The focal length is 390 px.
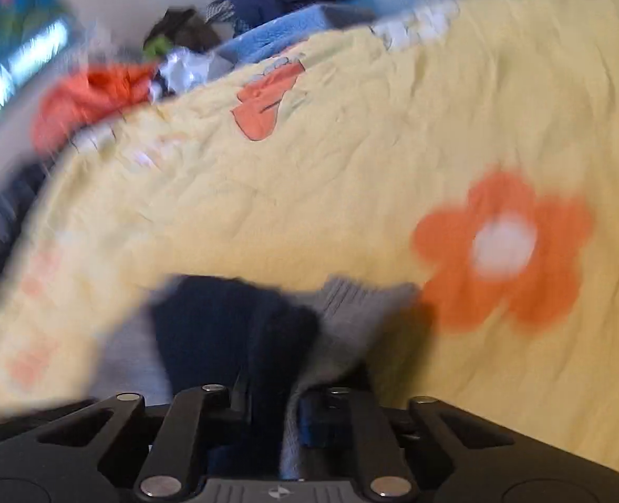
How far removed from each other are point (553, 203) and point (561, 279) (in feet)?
0.150

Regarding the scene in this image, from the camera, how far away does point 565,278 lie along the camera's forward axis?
14.5 centimetres

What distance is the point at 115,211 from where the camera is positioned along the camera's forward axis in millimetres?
428

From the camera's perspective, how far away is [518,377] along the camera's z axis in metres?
0.133

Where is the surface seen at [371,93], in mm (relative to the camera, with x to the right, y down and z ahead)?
(54, -134, 311)

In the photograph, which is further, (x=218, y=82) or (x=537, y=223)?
(x=218, y=82)

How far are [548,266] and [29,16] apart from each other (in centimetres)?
266.8

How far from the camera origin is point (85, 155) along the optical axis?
1.914 feet

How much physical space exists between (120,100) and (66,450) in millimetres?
870

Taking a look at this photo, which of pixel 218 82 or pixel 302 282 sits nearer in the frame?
pixel 302 282

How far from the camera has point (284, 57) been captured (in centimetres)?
47.9

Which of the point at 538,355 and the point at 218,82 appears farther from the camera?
the point at 218,82

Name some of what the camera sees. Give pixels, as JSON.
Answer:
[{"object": "sock", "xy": [350, 317]}]

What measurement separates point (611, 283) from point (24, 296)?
0.647 m

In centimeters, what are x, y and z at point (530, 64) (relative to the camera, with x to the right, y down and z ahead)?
(16.9, -14.3, 23.8)

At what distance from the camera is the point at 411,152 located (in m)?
0.248

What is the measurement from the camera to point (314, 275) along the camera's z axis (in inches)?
8.81

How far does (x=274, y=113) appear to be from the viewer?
1.221ft
